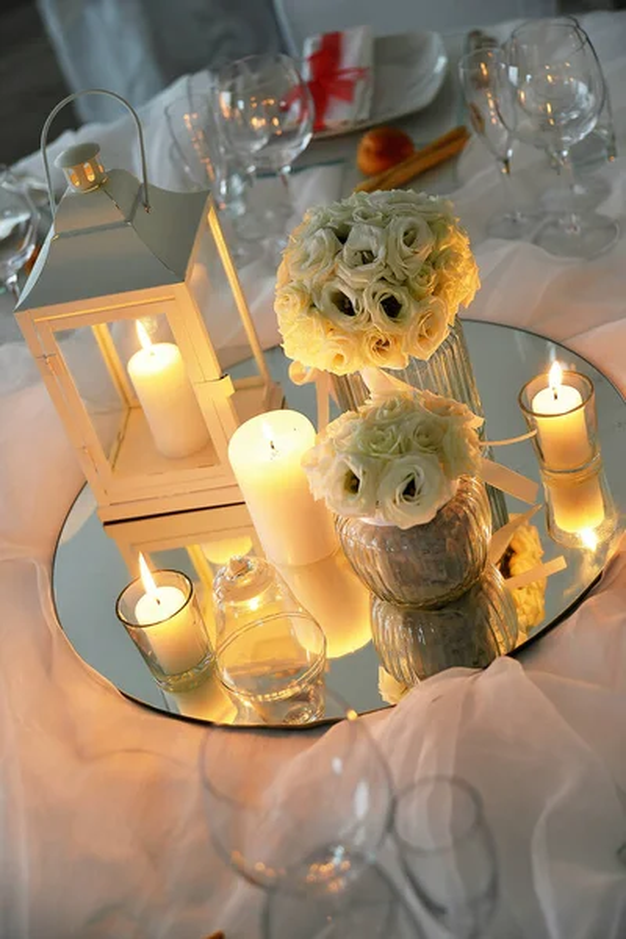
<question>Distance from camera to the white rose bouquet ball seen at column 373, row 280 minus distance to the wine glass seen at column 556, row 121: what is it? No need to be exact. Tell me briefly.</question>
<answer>Something like -35 centimeters.</answer>
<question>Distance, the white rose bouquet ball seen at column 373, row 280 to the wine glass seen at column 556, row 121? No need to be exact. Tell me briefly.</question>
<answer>roughly 42 centimeters</answer>
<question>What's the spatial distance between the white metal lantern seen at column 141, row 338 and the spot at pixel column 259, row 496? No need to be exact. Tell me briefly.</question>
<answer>Roughly 16 centimeters.</answer>
